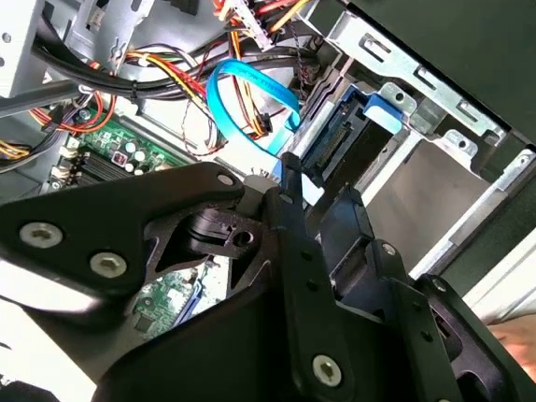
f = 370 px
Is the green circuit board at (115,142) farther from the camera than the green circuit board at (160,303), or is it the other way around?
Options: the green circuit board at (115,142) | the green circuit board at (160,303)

the green circuit board at (160,303)

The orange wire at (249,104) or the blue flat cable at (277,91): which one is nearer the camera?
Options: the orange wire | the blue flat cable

the blue flat cable

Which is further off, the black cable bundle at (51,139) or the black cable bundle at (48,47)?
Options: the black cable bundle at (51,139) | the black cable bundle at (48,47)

the black cable bundle at (51,139)

